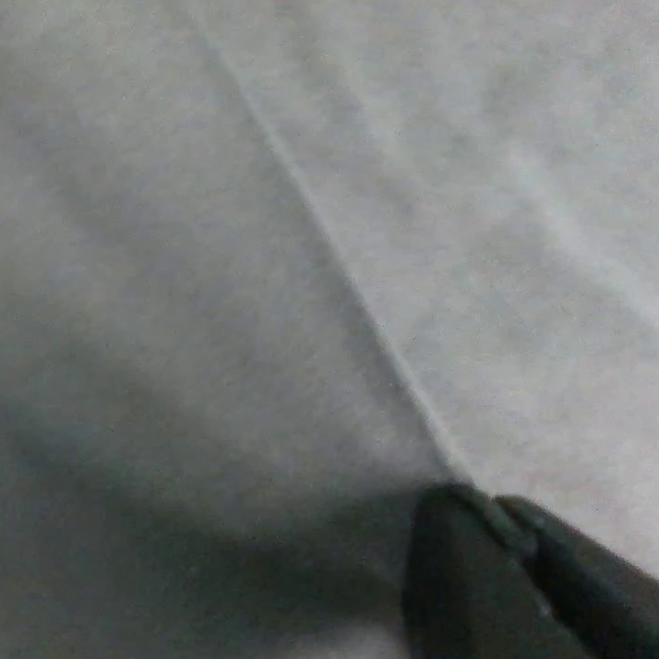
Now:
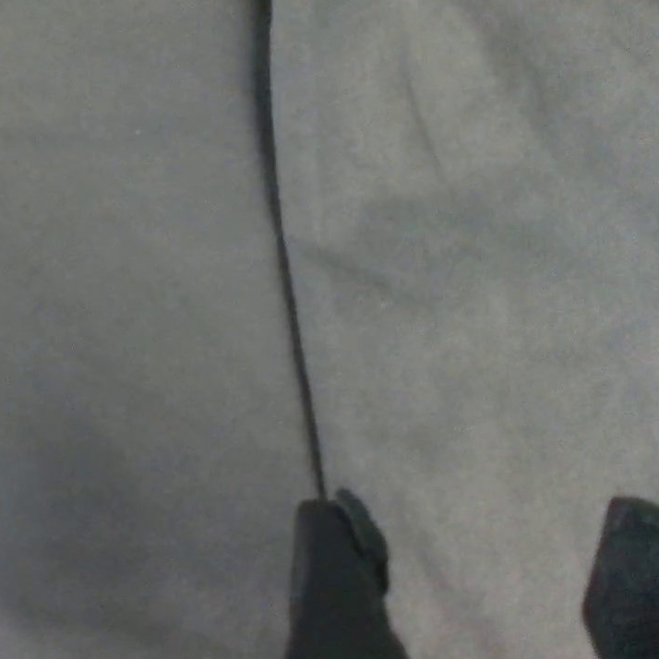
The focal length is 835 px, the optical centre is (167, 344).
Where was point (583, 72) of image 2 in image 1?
out of view
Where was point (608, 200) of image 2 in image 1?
out of view
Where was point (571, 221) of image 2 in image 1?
out of view
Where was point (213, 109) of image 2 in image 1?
out of view
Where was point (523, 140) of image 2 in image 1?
out of view
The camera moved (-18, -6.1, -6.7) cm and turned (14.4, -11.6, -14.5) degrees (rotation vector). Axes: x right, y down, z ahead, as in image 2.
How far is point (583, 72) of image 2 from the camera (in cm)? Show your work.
In image 1: out of view, so can't triangulate
Estimated depth ≈ 20.9 cm
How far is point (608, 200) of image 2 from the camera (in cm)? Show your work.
In image 1: out of view, so can't triangulate
Estimated depth ≈ 20.6 cm
